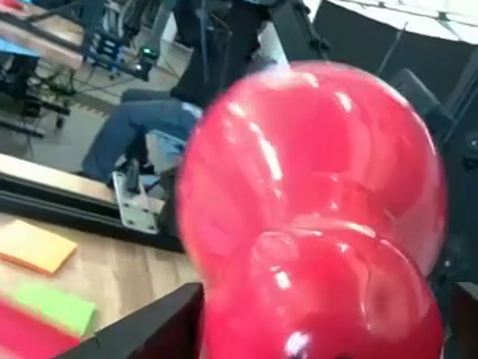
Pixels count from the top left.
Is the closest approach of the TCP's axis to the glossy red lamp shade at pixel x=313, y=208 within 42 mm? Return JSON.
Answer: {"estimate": true}
